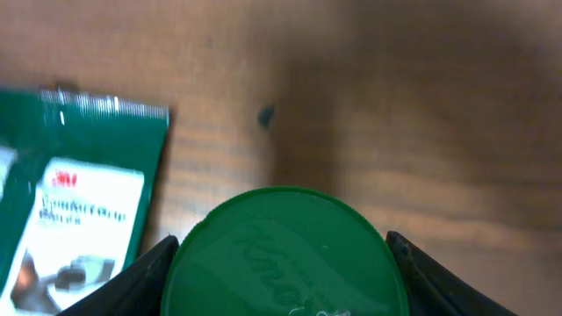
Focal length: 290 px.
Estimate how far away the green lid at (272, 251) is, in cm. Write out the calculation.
Real size ≈ 5.8 cm
Endpoints: (178, 251), (389, 251)
Size in the image = 389 − 178 = 211 px
Distance = focal length × real size ÷ size in the image = 290 × 5.8 ÷ 211 = 8.0 cm
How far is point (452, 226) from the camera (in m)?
0.193
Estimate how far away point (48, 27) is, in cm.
19.4
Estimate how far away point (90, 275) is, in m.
0.164
